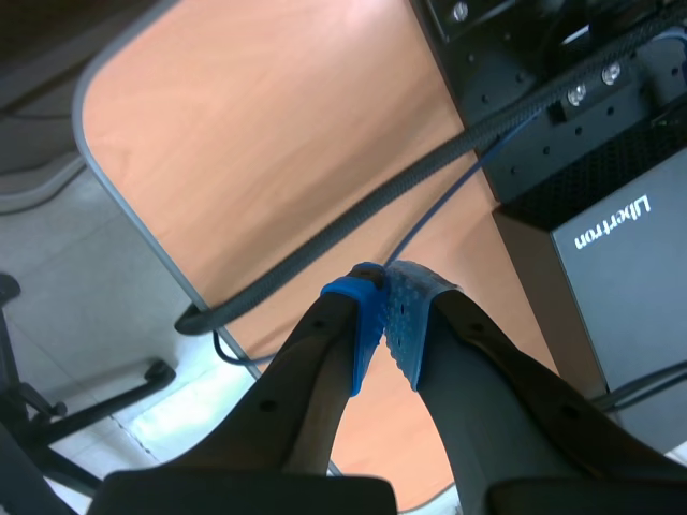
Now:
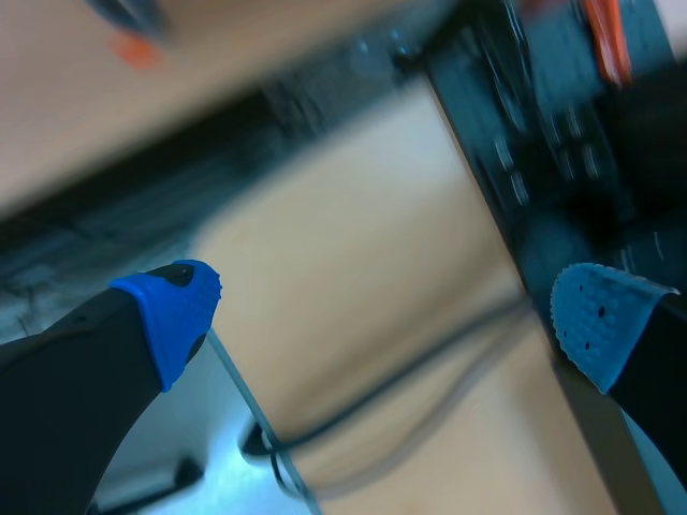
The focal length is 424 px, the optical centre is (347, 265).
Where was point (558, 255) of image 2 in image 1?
[505, 99]
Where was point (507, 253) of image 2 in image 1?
[450, 99]
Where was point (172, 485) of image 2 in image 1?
[144, 383]
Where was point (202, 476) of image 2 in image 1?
[173, 372]
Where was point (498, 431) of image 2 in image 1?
hidden
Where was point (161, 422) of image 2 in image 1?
[124, 327]
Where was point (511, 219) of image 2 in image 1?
[454, 56]
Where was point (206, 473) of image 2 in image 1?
[177, 369]
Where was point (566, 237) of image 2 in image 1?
[514, 77]
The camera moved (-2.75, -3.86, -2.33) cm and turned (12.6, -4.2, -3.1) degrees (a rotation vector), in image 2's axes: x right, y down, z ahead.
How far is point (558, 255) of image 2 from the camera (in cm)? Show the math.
Match in image 1: (505, 99)
Lens distortion: small
Without the rotation = (505, 99) rotated by (-12.6, 4.2, 3.1) degrees = (537, 205)
Shift in y = 205 - 255 = -50 px
Pixels from centre = 205 - 265 = -60 px
Depth = (focal length · move down - pixels from centre · move ahead) / shift = (424 · (-3.86) - (-60) · (-2.33)) / (-50) = (-1636.64 - 139.8) / (-50) = -1776.44 / (-50) = 35.5 cm
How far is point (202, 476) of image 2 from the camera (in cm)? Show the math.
Match in image 1: (173, 372)
Lens distortion: small
Without the rotation = (173, 372) rotated by (-12.6, 4.2, 3.1) degrees = (188, 464)
Shift in x = 188 - 202 = -14 px
Pixels from centre = 188 - 347 = -159 px
Depth = (focal length · move right - pixels from centre · move ahead) / shift = (424 · (-2.75) - (-159) · (-2.33)) / (-14) = (-1166 - 370.47) / (-14) = -1536.47 / (-14) = 109.7 cm
